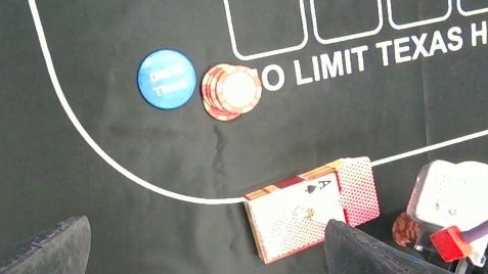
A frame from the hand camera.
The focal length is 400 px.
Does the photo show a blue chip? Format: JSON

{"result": true}

